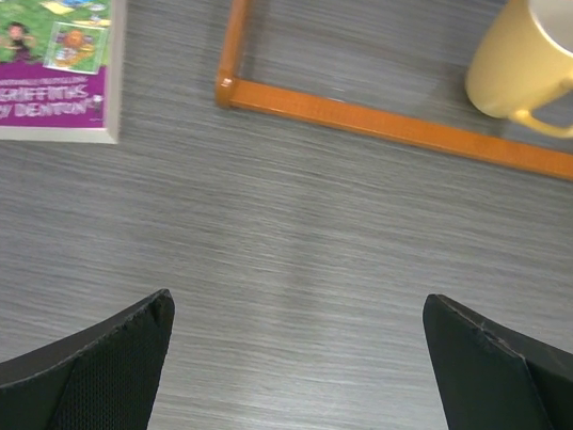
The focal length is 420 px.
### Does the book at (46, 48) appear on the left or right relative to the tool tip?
left

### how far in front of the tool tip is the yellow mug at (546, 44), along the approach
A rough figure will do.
18 centimetres

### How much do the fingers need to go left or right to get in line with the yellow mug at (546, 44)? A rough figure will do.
right by 15 centimetres

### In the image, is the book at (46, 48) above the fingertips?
yes

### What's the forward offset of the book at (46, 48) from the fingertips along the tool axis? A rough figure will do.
23 centimetres

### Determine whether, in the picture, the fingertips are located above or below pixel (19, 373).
above

